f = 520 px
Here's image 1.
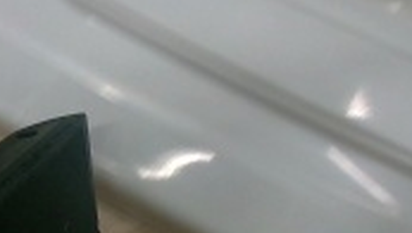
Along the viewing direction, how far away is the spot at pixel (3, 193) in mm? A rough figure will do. Estimated at 71 millimeters.
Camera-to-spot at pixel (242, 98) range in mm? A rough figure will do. 133 millimeters, roughly.
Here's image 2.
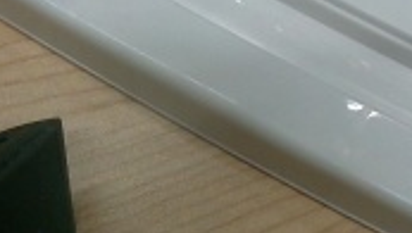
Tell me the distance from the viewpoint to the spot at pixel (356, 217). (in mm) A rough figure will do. 105 millimeters, roughly.
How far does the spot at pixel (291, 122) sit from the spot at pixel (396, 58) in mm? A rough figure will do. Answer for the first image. Estimated: 37 millimeters.
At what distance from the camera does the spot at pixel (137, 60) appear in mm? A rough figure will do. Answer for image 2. Close to 113 millimeters.
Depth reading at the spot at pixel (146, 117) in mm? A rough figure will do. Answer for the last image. Roughly 115 millimeters from the viewpoint.
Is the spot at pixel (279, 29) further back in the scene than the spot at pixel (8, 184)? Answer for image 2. Yep.
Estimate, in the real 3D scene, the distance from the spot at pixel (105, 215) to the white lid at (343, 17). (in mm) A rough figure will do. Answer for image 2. 62 millimeters or so.
